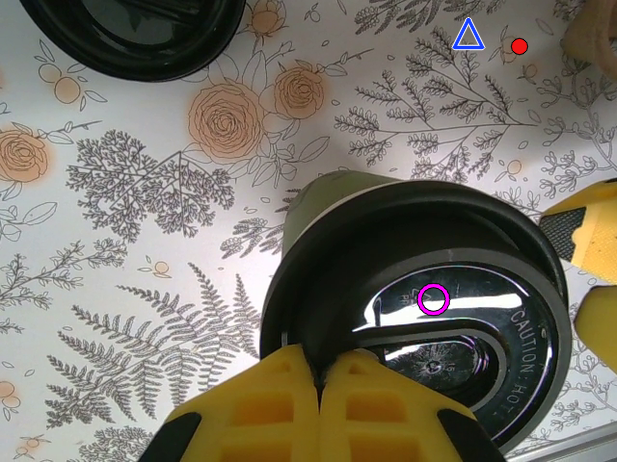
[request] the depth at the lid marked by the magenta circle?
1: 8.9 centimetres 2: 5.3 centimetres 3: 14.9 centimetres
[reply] 1
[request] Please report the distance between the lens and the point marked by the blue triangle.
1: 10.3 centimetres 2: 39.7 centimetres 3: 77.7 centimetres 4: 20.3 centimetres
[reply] 4
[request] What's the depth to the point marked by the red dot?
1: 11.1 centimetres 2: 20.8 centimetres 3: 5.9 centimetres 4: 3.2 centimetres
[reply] 2
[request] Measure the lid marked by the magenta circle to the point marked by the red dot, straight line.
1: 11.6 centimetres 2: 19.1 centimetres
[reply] 2
